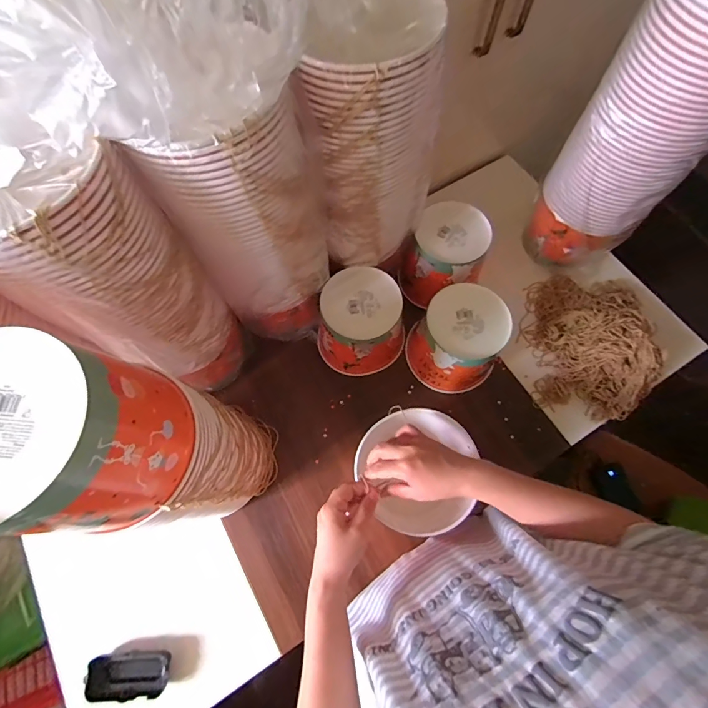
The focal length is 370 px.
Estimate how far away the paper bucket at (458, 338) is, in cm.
61.7
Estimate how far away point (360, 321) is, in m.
0.558
